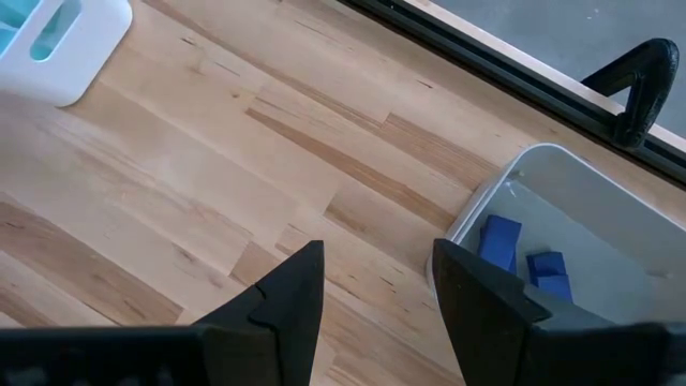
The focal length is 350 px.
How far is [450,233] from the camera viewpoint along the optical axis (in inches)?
12.10

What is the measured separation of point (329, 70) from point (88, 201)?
259 mm

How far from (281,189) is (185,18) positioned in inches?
7.79

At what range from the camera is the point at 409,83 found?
33.1 centimetres

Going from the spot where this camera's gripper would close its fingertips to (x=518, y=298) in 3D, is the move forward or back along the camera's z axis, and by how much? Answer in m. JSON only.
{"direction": "back", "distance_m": 0.042}

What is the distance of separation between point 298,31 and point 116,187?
0.228 metres

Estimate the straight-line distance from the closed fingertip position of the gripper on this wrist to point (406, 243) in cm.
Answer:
21.1

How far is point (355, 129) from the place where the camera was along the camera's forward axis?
32.7cm

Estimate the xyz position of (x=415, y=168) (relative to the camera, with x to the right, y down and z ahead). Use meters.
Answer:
(0.060, -0.024, 0.322)

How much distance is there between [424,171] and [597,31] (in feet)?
0.721

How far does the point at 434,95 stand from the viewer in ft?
1.081

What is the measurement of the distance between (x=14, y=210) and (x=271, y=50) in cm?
28.5

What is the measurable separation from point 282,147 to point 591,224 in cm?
28.4

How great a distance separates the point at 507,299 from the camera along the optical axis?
6.7 cm

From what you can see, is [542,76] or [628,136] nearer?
[628,136]

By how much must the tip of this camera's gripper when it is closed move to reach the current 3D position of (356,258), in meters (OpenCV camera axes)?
(-0.005, 0.040, 0.205)

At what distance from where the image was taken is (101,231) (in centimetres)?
31.9

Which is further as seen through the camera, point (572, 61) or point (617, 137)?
point (572, 61)

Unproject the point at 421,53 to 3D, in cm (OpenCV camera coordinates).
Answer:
(6.9, -13.6, 33.4)

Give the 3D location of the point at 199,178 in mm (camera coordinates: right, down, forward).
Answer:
(-141, -15, 323)

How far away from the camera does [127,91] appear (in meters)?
0.334

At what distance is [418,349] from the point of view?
0.305 meters

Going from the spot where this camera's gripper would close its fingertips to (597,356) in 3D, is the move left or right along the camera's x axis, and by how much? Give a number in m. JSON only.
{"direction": "right", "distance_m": 0.021}

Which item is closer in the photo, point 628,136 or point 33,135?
point 628,136

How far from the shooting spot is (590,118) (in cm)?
31.3
